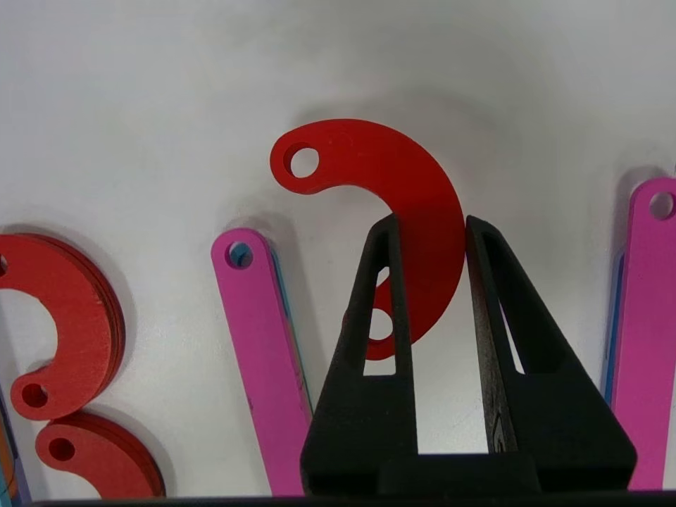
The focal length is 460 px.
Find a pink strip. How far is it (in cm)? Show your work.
Position in the image: (248, 284)
Edges: (240, 369), (297, 354)
Span in pixels = √((297 - 240)² + (369 - 354)²) = 59 px
Physical span ≈ 2.1 cm
Depth = focal length × physical span / span in pixels = 460 × 2.1 / 59 = 16.4 cm
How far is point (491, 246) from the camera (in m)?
0.12
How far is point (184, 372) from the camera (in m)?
0.17
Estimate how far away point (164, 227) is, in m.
0.17
